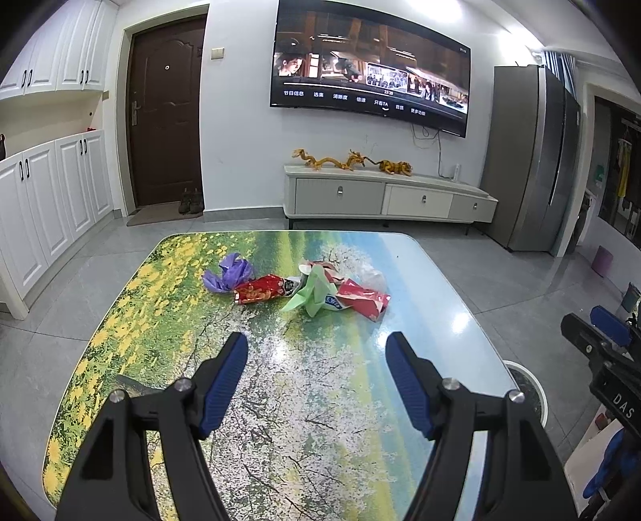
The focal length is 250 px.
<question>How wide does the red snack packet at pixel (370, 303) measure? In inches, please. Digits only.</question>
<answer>1.3</answer>
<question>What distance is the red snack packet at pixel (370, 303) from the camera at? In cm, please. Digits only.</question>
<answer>30.9</answer>
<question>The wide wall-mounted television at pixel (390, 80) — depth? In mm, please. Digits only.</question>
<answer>1269</answer>
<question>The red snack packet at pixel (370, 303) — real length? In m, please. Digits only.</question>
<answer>0.068</answer>
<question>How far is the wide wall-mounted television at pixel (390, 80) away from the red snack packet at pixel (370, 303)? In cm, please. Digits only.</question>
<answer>171.5</answer>
